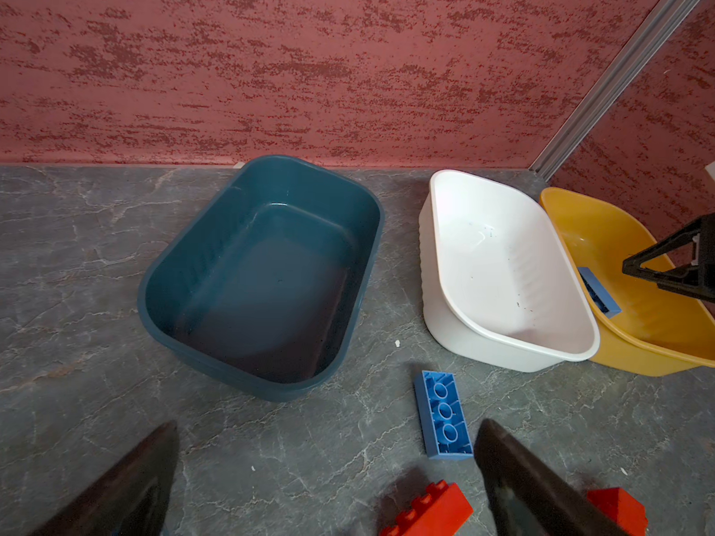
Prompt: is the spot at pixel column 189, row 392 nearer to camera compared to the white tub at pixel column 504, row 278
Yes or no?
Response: yes

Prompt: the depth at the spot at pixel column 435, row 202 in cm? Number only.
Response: 37.3

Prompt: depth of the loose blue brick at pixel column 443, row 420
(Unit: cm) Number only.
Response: 26.9

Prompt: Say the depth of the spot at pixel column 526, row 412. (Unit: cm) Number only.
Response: 32.0

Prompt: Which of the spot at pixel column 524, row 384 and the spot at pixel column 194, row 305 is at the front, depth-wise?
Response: spot at pixel column 194, row 305

